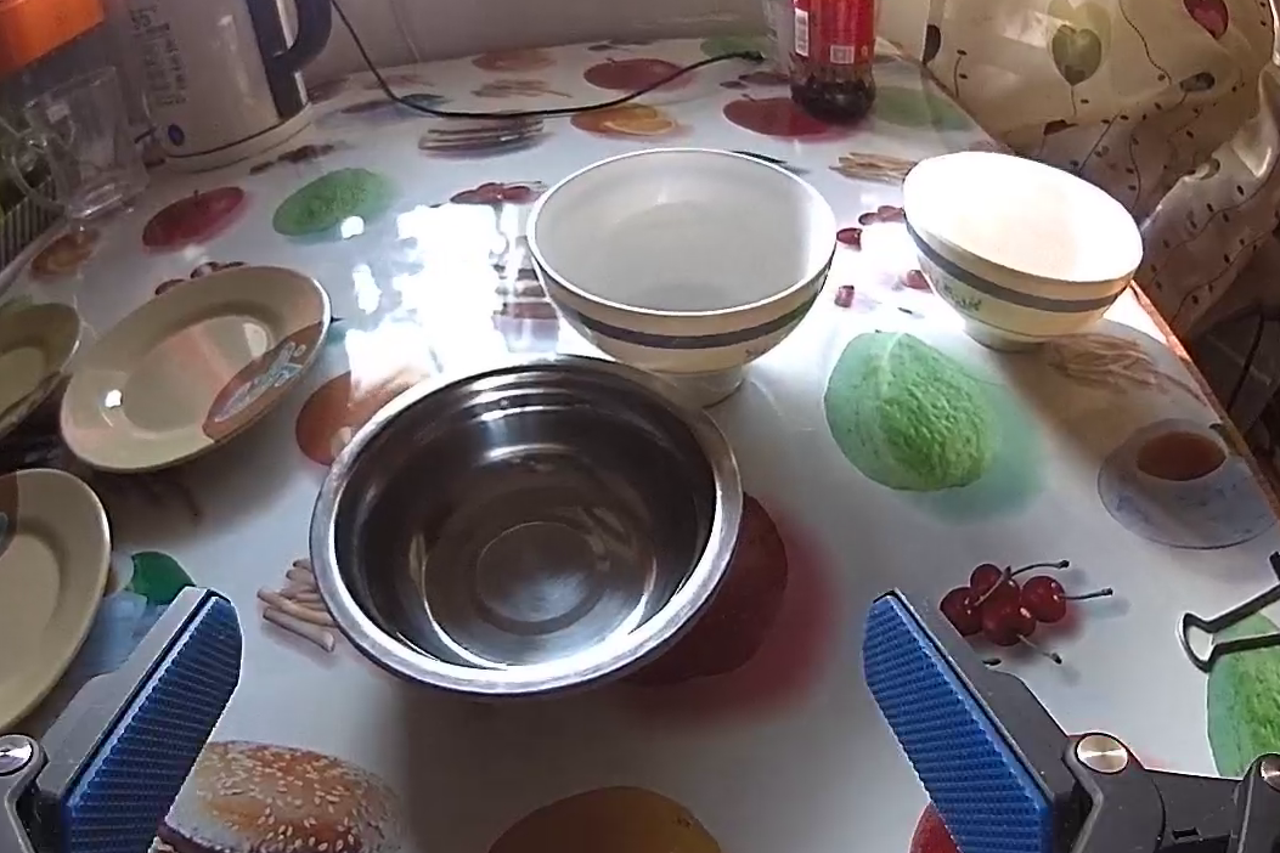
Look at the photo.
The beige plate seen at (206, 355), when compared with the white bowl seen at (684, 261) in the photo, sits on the left.
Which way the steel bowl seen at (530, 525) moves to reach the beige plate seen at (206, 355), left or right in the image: left.
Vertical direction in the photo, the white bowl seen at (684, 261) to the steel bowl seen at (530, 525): down.
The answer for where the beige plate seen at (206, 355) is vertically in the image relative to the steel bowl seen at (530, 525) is up.
